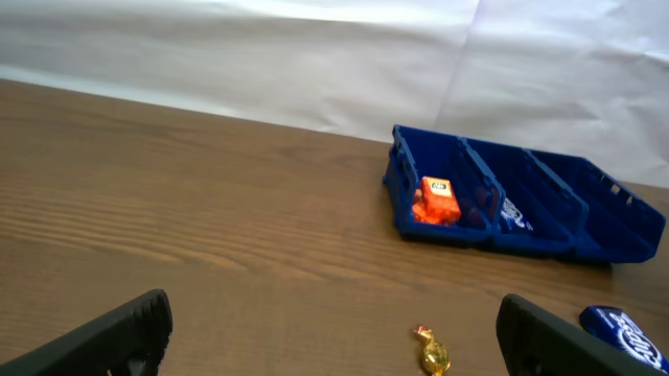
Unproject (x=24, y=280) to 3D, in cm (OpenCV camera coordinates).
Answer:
(-24.3, 7.3, 27.0)

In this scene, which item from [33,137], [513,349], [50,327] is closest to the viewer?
[513,349]

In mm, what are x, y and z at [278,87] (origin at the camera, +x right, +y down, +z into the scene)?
(-83, -175, 581)

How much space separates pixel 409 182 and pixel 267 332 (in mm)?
235

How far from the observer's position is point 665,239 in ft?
1.657

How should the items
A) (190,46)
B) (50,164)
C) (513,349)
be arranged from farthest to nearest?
(190,46) > (50,164) > (513,349)

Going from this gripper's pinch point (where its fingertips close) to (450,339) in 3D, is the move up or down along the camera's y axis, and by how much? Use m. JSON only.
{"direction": "down", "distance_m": 0.095}

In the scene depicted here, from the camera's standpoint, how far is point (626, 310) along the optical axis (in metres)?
0.359

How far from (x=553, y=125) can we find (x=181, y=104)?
670mm

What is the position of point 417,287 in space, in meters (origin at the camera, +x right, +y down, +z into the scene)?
(0.090, 0.098, 0.337)

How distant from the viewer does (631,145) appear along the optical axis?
627 millimetres

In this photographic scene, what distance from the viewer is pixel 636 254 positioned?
1.284 ft

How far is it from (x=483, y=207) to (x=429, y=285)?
4.63 inches

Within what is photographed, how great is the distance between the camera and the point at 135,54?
0.561 metres

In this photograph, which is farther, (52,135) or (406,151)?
(52,135)

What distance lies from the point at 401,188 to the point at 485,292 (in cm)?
14.5

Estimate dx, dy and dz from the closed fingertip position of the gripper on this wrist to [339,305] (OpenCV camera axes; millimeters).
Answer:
(11, 68, 205)

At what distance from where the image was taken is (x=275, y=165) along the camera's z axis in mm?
495

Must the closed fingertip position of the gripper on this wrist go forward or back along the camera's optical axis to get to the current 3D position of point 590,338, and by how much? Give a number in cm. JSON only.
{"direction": "back", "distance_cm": 2.8}

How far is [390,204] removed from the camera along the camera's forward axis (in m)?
0.458

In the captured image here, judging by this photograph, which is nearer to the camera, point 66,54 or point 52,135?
point 52,135

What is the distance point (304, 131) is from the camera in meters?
0.615

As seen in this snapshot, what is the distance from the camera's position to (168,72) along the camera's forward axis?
0.576 meters

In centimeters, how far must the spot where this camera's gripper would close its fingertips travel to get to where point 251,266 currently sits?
24.1

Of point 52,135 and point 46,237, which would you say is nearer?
point 46,237

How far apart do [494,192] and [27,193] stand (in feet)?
1.649

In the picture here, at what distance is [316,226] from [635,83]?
1.968 feet
